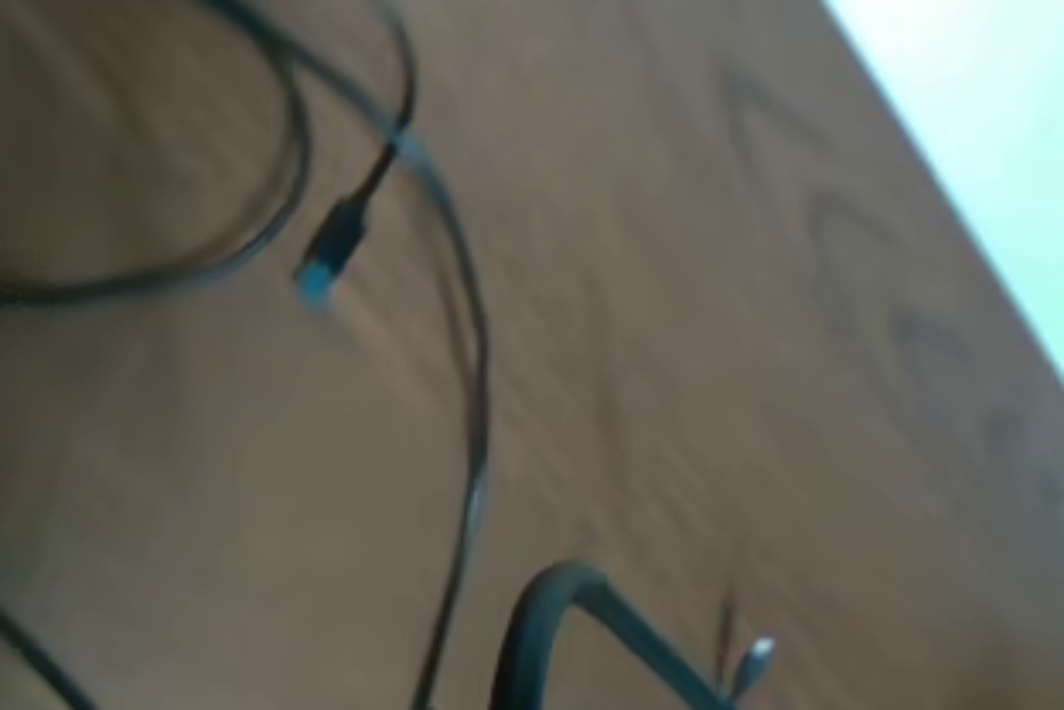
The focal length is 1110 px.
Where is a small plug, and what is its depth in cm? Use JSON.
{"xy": [342, 230], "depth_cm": 42.9}
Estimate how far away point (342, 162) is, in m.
0.432
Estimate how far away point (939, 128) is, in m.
0.663
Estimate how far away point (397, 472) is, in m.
0.447
